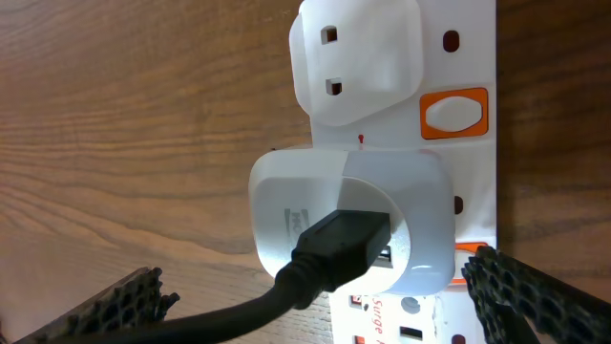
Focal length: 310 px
Question: Depth reading at the white adapter near [285, 206]?
Answer: 0.10 meters

Question: Give me the direct distance from the white adapter near [285, 206] to the surface at [141, 32].
Answer: 0.17 meters

Question: I want to know how far the surface at [140, 169] is from the camera.
Answer: 0.22 meters

Question: What's the range from the camera to the surface at [274, 124]?
Answer: 0.17 meters

Question: Which one is closer up, the surface at [122, 184] or the surface at [277, 196]?
Answer: The surface at [277, 196]

